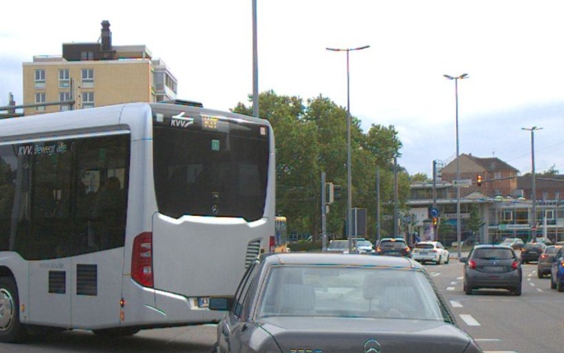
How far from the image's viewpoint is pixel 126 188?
1501 cm

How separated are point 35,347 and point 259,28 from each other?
635 inches

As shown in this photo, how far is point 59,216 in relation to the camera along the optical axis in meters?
16.2

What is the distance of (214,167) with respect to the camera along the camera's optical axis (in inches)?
585

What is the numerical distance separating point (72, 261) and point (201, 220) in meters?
1.95

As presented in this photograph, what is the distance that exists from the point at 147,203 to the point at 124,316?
1.49 meters

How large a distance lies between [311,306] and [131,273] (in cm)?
737

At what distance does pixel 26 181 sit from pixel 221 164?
414cm

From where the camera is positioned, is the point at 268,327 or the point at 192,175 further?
the point at 192,175

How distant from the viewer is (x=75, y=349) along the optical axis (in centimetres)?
1542

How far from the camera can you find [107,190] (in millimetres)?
15081

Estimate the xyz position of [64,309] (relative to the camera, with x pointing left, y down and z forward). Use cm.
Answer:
(299, 174, 1524)

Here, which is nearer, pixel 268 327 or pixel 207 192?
pixel 268 327

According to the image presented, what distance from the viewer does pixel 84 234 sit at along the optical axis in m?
15.2

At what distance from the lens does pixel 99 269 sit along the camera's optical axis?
1476 centimetres

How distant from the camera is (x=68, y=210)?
15.4 meters

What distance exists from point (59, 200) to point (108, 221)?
1943 mm

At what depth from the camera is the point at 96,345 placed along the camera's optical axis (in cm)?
1606

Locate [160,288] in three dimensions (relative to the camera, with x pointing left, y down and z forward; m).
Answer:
(1.54, 1.37, 14.18)

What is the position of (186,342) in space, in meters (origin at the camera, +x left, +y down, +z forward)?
(1.44, 2.38, 16.72)
